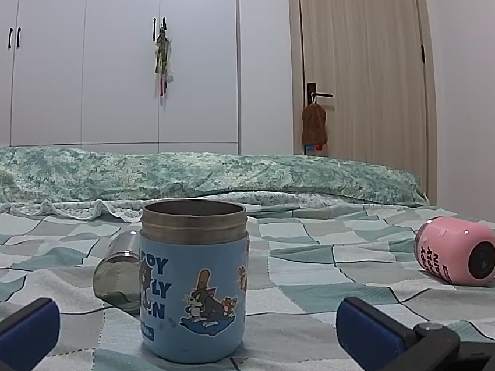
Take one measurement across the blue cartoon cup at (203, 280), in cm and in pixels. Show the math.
Real span ≈ 7.6 cm
Endpoints: (139, 279), (247, 282)
Span in the image = √((247 - 139)² + (282 - 279)²) = 108 px
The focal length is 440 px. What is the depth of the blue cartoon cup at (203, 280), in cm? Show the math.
Distance from the camera = focal length × real span / span in the image = 440 × 7.6 / 108 = 31.0 cm
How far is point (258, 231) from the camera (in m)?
0.88
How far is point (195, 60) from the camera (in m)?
2.25
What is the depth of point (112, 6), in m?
2.22
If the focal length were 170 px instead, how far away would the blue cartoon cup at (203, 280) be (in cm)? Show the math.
Distance from the camera = focal length × real span / span in the image = 170 × 7.6 / 108 = 12.0 cm
